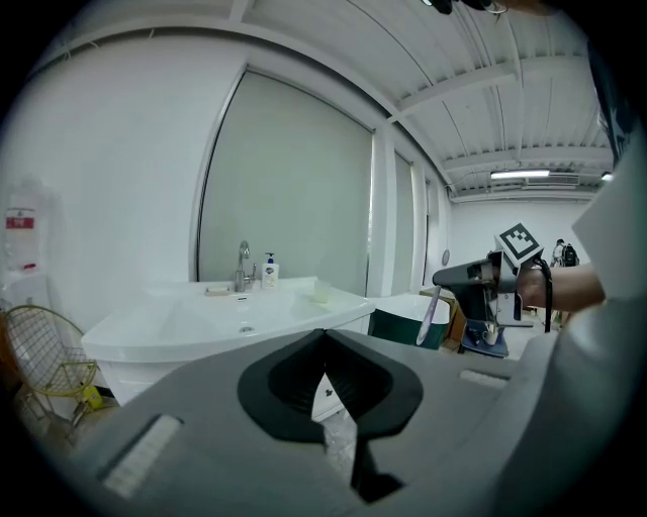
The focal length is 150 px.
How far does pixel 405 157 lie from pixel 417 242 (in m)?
1.430

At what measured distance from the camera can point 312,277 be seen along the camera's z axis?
41.61 inches

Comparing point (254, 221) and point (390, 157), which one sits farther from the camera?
point (390, 157)

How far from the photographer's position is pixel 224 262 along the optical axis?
836 mm

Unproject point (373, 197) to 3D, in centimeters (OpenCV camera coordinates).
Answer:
(56.4, -68.8, 161.9)

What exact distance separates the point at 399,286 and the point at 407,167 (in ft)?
6.393

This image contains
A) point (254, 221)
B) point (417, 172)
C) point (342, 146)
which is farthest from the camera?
point (417, 172)

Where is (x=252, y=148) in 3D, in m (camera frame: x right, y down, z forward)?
(-0.489, -0.748, 0.857)

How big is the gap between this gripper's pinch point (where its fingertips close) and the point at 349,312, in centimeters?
49.2

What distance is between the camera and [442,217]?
2709 mm

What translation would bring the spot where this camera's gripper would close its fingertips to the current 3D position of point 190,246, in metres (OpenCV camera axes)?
(-0.687, -0.109, 0.522)

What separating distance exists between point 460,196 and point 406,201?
2688mm

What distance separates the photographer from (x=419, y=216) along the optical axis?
2.164 meters

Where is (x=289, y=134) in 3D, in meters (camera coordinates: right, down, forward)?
(-0.270, -0.978, 1.001)

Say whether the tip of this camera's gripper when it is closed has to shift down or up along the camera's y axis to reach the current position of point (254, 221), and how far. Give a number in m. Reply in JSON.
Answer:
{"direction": "up", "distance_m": 0.289}

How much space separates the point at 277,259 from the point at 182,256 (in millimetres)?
582

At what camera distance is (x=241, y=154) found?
823 millimetres

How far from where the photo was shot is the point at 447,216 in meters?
3.037

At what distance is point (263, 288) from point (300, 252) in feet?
1.451

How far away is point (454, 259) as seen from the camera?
3.257 m

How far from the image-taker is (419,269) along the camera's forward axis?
2.198m

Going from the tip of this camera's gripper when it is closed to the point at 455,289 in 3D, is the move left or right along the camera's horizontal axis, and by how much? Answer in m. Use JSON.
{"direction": "right", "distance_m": 0.220}

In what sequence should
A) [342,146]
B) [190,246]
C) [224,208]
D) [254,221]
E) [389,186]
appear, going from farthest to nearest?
[389,186] → [342,146] → [254,221] → [224,208] → [190,246]

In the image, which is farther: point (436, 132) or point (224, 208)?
point (436, 132)

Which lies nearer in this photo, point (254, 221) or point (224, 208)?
point (224, 208)

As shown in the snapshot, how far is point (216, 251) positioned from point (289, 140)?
97.9 centimetres

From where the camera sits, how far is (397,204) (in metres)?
1.901
